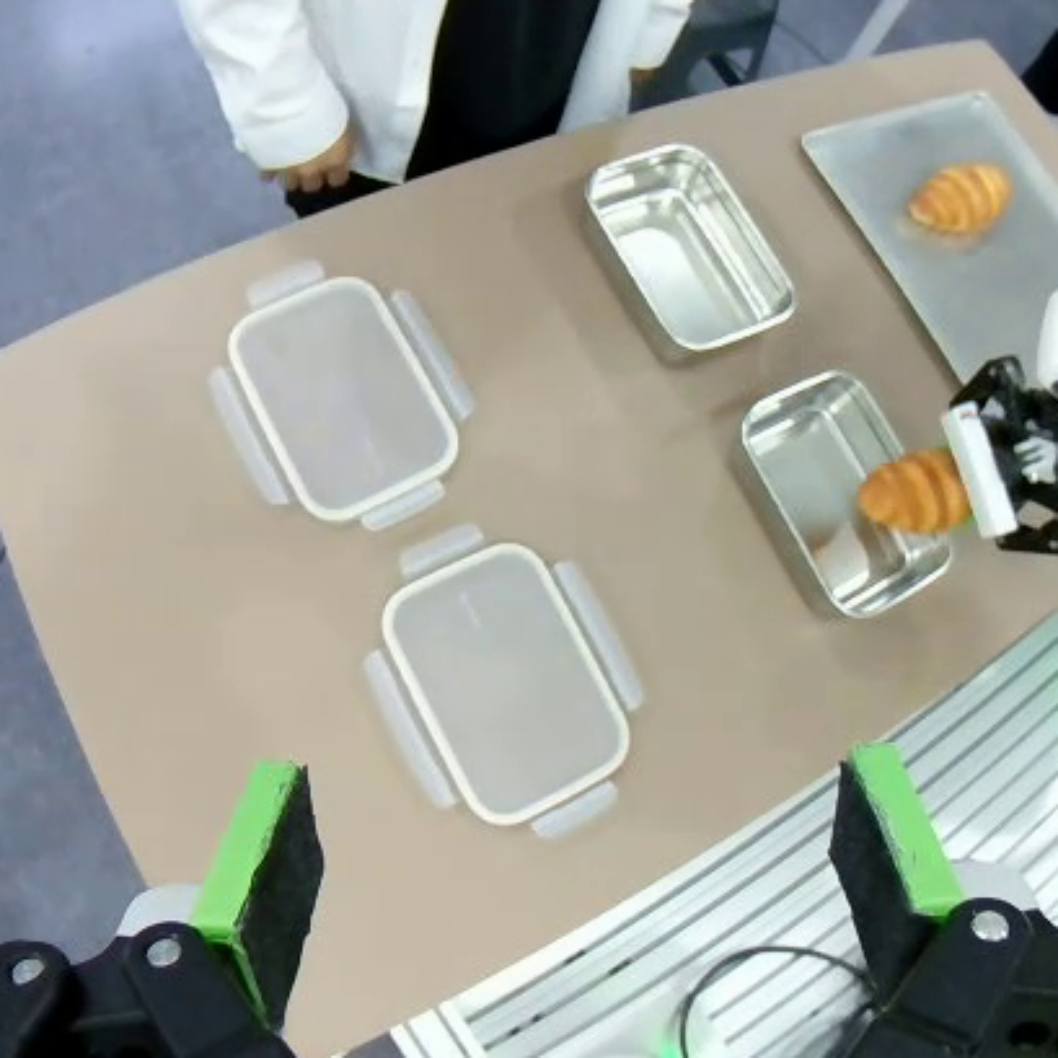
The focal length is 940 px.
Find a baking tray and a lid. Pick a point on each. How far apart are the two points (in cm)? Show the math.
Baking tray: pixel (699, 278), depth ≈ 80.1 cm
Lid: pixel (345, 402), depth ≈ 69.9 cm
Gap in the image plane ≈ 31.0 cm
Depth gap = 80.1 − 69.9 = 10.2 cm
Total distance = √(gap in the image plane² + depth gap²) = √(31.0² + 10.2²) = 32.6 cm
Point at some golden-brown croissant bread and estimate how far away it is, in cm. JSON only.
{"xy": [958, 200], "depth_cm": 85.5}
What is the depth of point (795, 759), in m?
0.697
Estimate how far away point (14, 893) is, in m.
1.263
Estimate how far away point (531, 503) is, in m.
0.711
